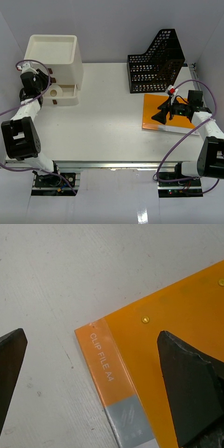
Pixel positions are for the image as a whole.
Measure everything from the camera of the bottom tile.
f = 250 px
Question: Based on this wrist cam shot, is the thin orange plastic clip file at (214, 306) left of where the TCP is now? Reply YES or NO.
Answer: NO

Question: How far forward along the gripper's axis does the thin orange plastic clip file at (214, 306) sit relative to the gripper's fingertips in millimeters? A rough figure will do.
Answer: Approx. 77mm.

